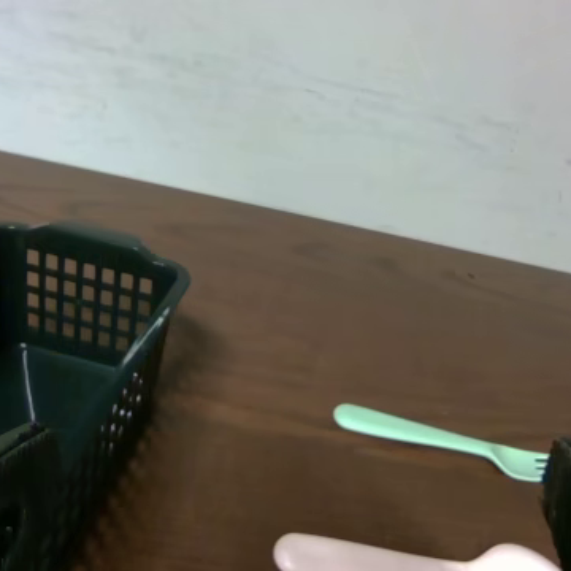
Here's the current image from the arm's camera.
[request] What lateral correction lines the TCP up with the fork in mm? A rough figure will do.
[reply] 146 millimeters right
[request] Operator check: the black basket near column 2, row 343 left or right of TCP?
[reply] left
[request] How far ahead of the fingertips is the black basket near column 2, row 343, measured along the gripper's pointing direction in mm? A rough figure will do.
[reply] 210 millimeters
[request] how far is the fork in front of gripper along the direction its pointing
Report lengths in mm. A rough figure will do.
[reply] 190 millimeters
